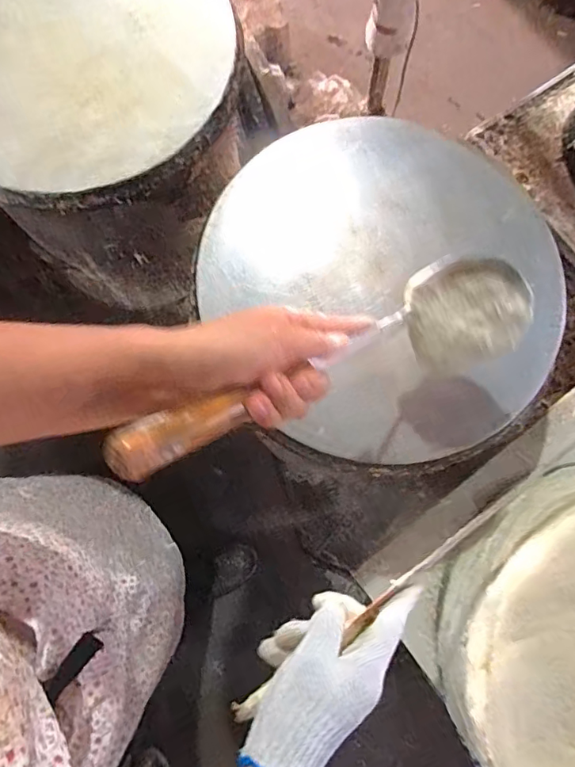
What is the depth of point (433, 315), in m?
0.34
